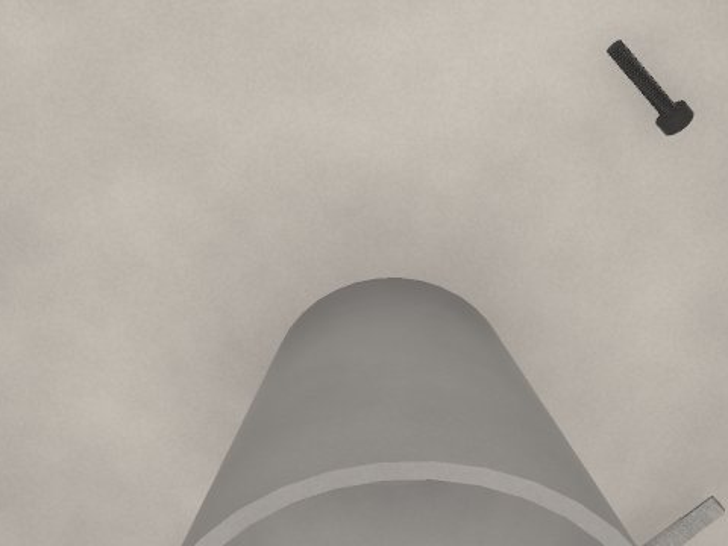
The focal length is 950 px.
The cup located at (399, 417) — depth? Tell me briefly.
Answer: Roughly 15 cm.
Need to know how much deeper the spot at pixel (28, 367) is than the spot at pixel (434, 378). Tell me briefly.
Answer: The gap is 7 cm.
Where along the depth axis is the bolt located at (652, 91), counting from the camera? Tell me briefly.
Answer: It's roughly 21 cm from the lens.
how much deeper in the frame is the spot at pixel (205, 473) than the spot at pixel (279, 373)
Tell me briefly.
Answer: Depth difference is 6 cm.
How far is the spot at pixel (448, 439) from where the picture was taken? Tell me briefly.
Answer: Estimated at 14 cm.
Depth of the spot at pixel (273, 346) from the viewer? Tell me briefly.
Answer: 23 cm from the camera.
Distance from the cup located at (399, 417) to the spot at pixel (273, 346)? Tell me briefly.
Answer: Straight line: 9 cm.
